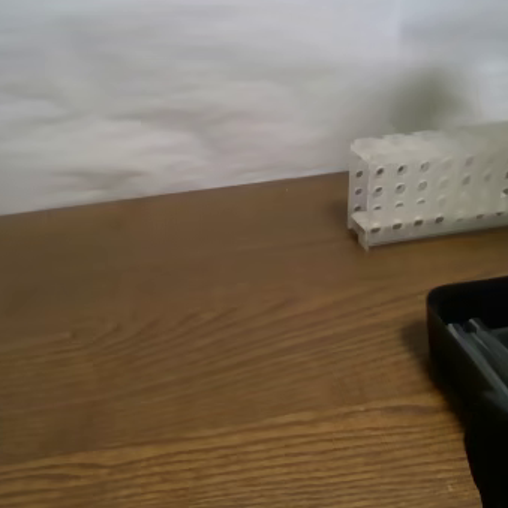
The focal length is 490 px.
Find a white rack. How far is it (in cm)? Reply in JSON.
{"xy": [447, 182], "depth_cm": 46.6}
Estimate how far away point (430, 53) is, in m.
0.590
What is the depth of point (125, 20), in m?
0.526
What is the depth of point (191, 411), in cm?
31.8
